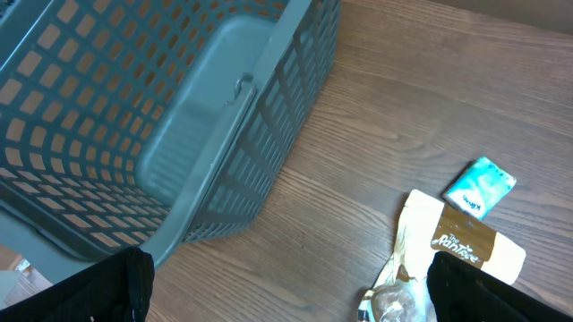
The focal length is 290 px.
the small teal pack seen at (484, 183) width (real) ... 7.5 cm.
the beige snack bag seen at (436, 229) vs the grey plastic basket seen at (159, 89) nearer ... The beige snack bag.
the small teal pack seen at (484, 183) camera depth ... 37.7 cm.
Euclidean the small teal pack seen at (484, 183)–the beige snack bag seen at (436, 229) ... 9.3 cm.
